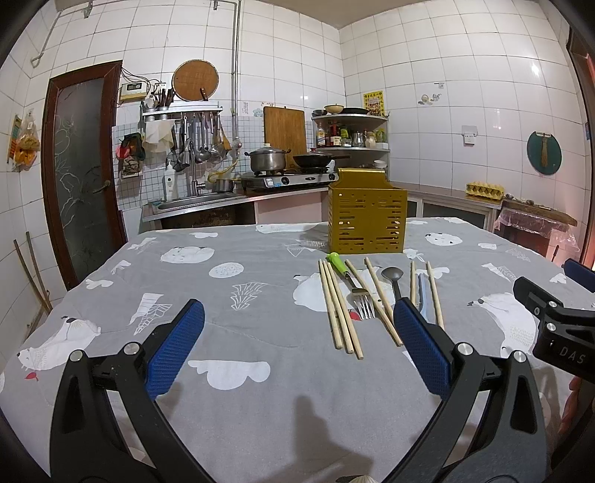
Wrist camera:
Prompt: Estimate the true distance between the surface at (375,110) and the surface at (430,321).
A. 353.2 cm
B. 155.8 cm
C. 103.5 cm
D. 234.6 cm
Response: D.

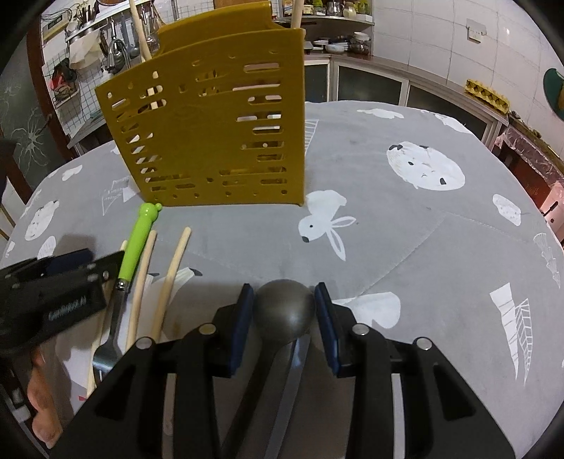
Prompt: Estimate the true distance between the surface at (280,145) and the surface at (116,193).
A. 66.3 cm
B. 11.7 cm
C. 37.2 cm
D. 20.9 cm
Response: D.

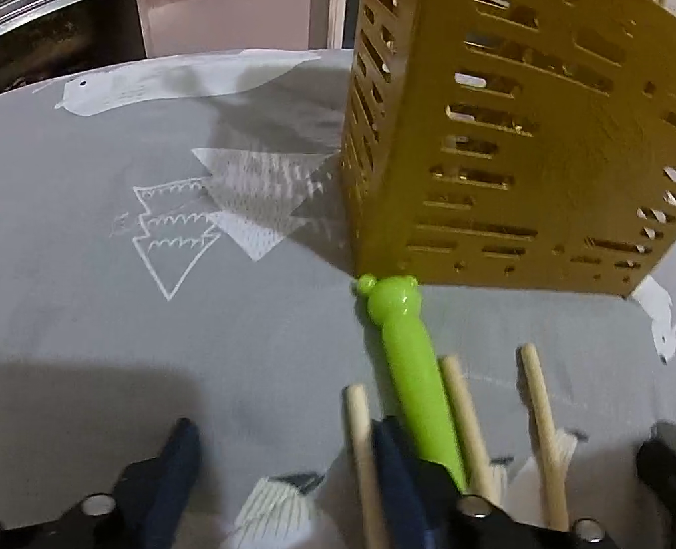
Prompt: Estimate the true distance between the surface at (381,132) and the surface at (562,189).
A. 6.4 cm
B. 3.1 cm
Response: A.

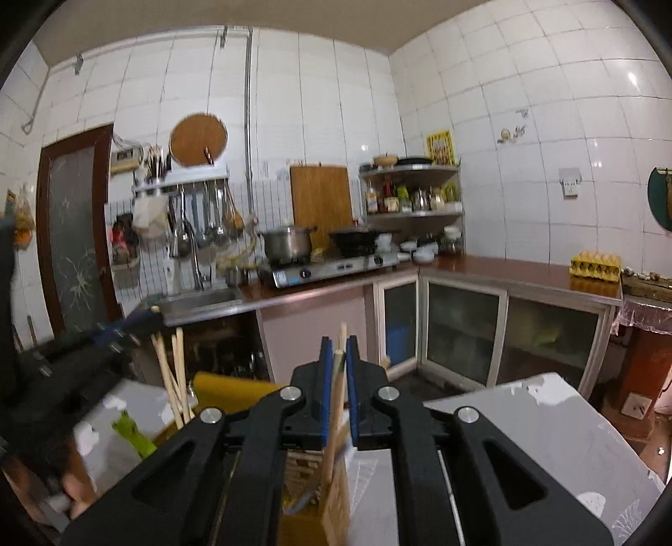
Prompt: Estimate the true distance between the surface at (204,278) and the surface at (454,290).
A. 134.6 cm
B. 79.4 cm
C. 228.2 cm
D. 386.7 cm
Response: A.

